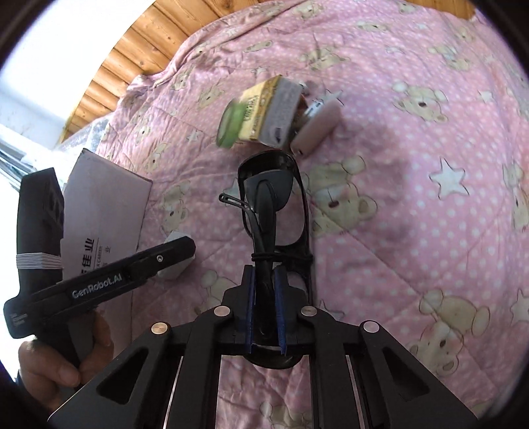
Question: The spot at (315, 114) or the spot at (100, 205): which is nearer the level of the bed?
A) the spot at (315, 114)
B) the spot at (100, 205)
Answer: A

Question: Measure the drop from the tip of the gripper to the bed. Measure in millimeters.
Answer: 16 millimetres

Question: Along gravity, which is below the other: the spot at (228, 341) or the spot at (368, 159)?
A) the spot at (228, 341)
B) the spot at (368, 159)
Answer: B

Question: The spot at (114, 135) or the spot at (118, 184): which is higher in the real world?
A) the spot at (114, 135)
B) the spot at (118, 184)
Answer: B

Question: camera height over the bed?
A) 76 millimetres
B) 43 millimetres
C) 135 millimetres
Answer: C

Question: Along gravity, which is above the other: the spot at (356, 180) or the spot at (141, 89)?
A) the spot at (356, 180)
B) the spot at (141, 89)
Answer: B

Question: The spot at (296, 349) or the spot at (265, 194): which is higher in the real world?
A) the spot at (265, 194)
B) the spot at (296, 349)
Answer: B

